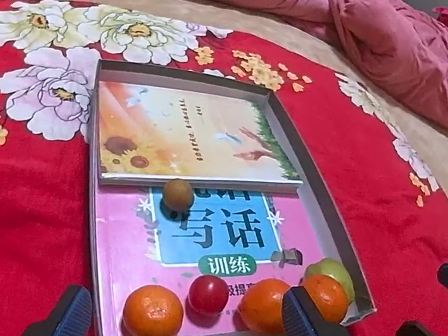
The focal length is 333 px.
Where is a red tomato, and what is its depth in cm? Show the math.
Position in the image: (207, 293)
Edge pixels: (203, 316), (213, 276)
Size in the image = sqrt((213 - 203)^2 + (316 - 276)^2) = 41 px
Real size ≈ 2.9 cm
Depth = focal length * real size / size in the image = 333 * 2.9 / 41 = 23.6 cm
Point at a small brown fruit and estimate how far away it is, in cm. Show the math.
Position in the image: (177, 194)
Edge pixels: (178, 179), (178, 214)
Size in the image = 214 - 179 = 35 px
Real size ≈ 2.8 cm
Depth = focal length * real size / size in the image = 333 * 2.8 / 35 = 26.6 cm
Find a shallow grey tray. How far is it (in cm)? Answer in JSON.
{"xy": [317, 193], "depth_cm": 32.8}
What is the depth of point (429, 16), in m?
0.924
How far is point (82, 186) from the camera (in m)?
0.263
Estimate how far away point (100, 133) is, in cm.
29.3
